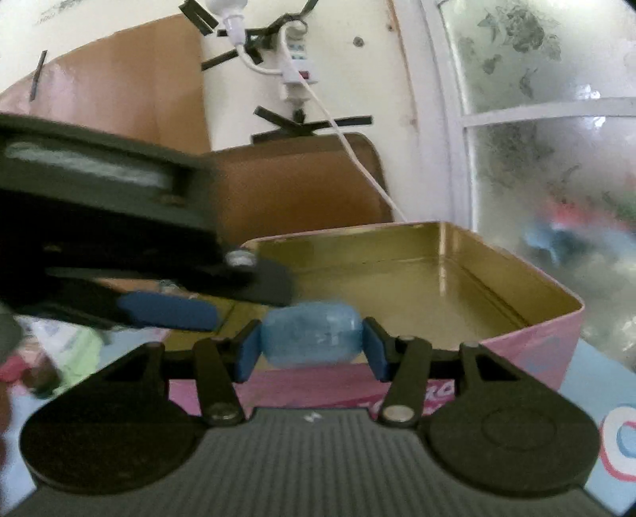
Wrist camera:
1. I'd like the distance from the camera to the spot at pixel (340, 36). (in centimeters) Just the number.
45.8
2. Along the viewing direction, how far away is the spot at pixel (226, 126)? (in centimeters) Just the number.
46.2
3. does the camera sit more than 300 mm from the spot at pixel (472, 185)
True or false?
true
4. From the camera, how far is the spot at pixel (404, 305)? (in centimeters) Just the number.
32.0
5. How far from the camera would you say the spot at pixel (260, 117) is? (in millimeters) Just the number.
470
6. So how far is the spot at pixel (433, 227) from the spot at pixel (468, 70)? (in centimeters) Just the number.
31.4
